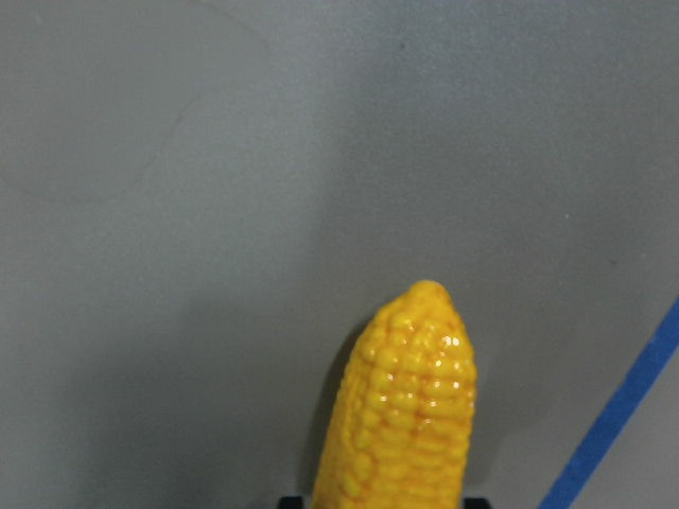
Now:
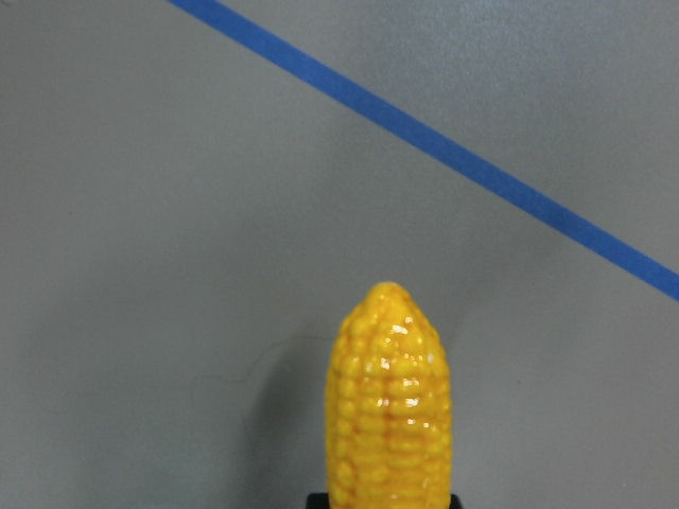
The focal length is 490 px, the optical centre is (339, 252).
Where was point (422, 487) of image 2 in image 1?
moved
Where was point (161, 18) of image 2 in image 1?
out of view
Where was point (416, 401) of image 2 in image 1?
moved
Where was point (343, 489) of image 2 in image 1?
moved
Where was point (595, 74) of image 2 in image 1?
out of view
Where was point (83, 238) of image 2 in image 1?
out of view
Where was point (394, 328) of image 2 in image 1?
moved
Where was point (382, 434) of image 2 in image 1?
moved
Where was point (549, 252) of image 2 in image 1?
out of view
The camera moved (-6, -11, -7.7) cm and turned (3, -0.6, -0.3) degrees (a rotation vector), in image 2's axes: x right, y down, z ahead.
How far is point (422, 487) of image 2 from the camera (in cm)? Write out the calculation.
Match in image 1: it moved, so can't triangulate
Depth ≈ 12.2 cm
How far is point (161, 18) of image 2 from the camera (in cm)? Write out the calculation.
Match in image 1: out of view, so can't triangulate
Depth ≈ 20.0 cm
